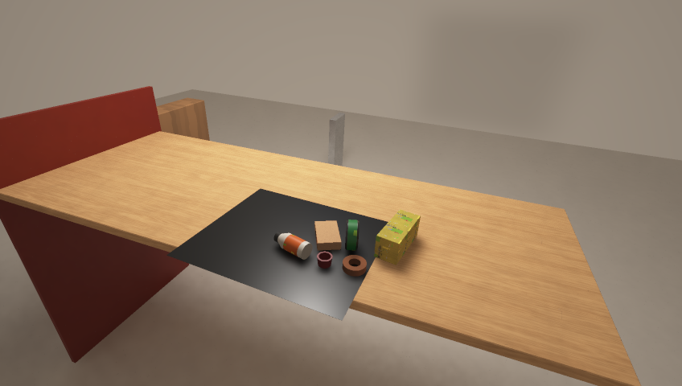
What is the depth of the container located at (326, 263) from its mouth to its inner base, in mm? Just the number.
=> 23
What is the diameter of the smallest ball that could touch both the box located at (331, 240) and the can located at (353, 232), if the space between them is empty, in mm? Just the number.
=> 10
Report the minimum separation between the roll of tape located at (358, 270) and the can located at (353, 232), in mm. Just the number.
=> 20
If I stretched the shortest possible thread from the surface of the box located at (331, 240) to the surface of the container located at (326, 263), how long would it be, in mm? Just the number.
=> 37
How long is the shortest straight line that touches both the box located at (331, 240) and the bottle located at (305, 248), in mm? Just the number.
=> 20
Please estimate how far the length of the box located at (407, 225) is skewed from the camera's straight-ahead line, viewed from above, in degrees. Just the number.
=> 29
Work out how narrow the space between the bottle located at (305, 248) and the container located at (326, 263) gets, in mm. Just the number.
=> 31
